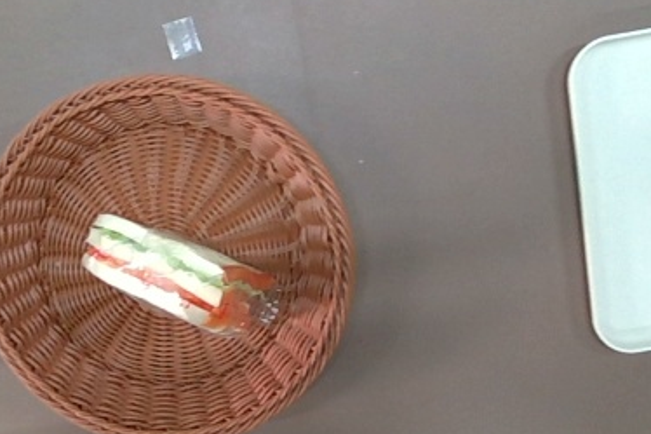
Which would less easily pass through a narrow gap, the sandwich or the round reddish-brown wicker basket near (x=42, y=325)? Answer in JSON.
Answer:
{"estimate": "the round reddish-brown wicker basket"}
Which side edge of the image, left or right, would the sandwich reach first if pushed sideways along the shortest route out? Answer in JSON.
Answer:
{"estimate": "left"}
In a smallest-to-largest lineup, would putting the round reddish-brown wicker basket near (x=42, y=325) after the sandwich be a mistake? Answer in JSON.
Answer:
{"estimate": "no"}
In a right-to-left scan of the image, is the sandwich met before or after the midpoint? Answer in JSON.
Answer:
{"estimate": "after"}
